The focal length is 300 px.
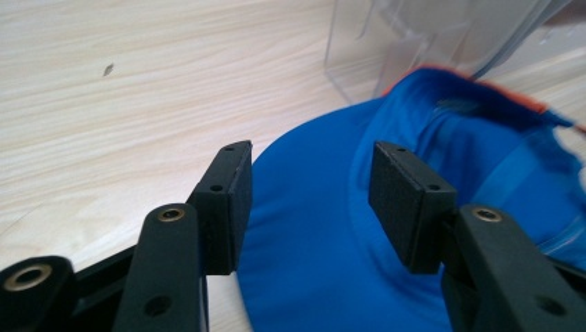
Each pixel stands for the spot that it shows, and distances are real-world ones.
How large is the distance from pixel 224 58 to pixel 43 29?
0.565 ft

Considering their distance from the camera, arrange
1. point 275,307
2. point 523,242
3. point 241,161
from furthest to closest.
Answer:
point 275,307, point 241,161, point 523,242

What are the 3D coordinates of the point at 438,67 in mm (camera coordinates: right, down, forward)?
(93, -63, 190)

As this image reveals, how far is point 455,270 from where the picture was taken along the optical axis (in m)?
0.072

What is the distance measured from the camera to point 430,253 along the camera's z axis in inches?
3.19

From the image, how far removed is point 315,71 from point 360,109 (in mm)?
103

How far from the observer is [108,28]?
11.14 inches

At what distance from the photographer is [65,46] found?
0.264m

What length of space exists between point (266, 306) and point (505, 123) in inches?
7.14

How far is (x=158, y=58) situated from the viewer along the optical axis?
10.29 inches

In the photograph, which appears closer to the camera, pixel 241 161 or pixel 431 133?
pixel 241 161

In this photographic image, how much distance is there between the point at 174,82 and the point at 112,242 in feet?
0.450

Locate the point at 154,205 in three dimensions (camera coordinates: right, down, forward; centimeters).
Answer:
(-8.5, 2.4, 18.2)

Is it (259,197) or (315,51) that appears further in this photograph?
(315,51)

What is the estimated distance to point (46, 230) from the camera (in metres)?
0.169

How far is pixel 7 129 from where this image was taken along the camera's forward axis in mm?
208

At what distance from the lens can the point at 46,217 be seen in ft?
0.567
